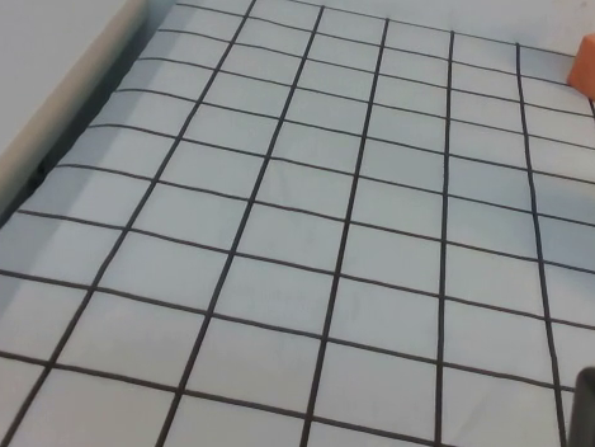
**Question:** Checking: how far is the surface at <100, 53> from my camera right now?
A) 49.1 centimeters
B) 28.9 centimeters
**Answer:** A

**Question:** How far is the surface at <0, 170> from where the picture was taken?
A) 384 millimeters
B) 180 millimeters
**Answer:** A

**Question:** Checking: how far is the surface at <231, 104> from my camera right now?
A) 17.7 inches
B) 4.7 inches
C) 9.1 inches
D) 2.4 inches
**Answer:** A

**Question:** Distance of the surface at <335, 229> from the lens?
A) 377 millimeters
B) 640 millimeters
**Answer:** A

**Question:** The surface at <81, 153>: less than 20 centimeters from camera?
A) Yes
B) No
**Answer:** B

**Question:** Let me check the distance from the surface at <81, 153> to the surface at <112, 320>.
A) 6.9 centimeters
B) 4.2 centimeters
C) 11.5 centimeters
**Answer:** C

